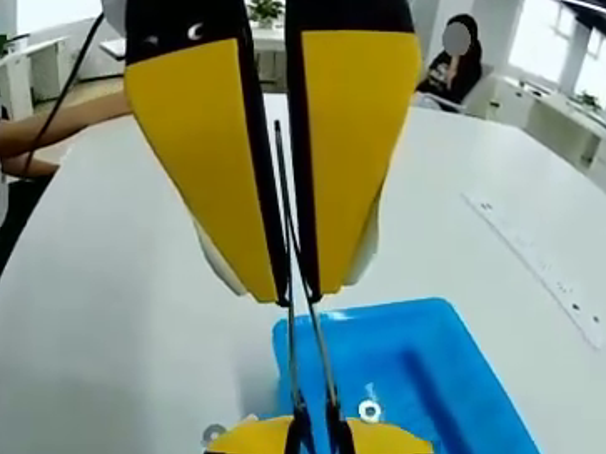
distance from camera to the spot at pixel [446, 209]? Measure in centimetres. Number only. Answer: 43.5
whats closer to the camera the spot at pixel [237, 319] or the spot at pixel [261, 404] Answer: spot at pixel [261, 404]
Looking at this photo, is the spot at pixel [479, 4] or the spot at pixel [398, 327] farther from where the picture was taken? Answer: spot at pixel [479, 4]
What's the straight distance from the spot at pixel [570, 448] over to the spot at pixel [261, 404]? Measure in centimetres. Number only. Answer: 24.1
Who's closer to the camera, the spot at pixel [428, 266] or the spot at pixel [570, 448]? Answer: spot at pixel [570, 448]
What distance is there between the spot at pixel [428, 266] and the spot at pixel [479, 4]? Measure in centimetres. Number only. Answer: 444.7
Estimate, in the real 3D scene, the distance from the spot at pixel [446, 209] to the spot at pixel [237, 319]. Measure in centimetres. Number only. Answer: 31.1
